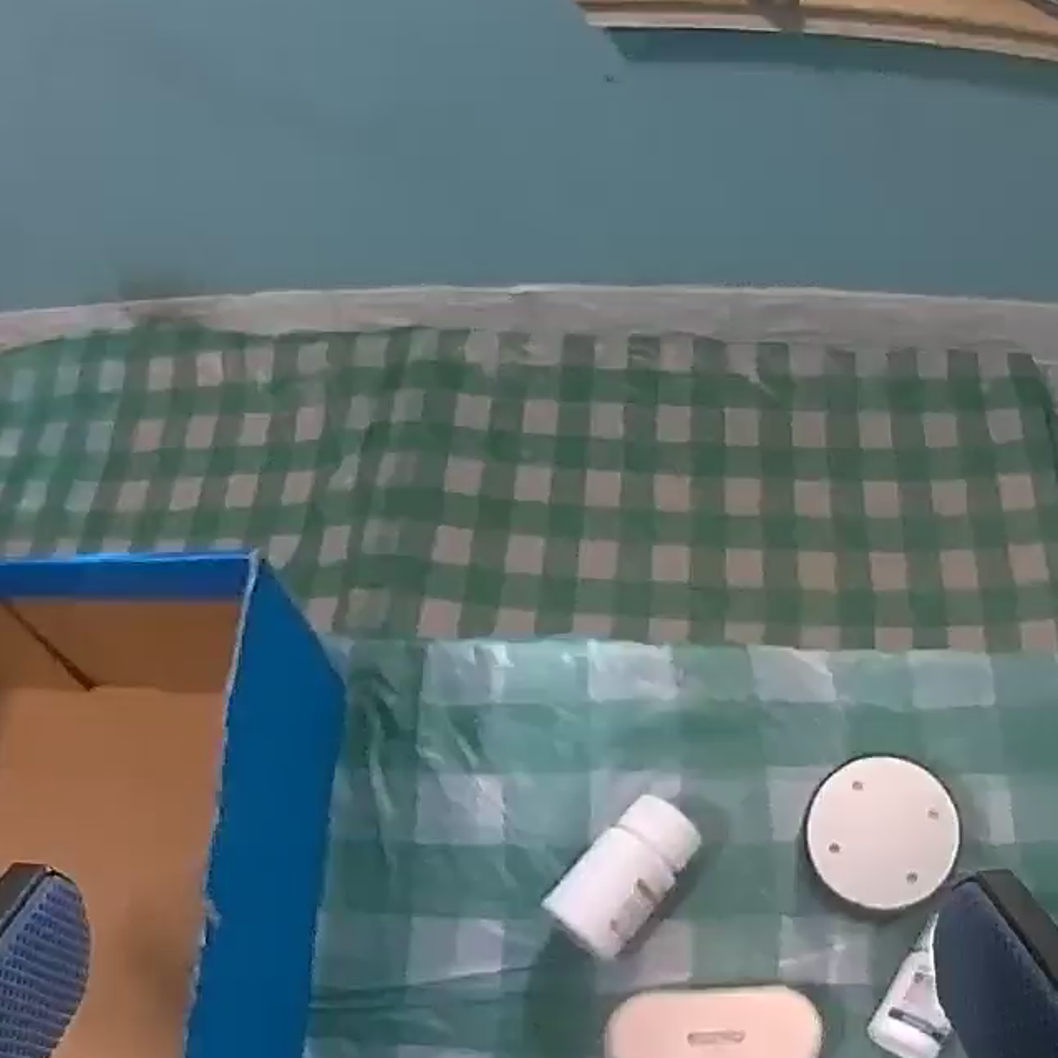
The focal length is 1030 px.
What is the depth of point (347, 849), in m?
0.394
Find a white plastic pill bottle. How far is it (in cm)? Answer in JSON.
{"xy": [622, 874], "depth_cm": 34.6}
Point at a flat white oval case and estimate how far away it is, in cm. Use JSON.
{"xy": [713, 1037], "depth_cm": 31.7}
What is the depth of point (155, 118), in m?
0.790
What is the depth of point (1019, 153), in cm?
69.3
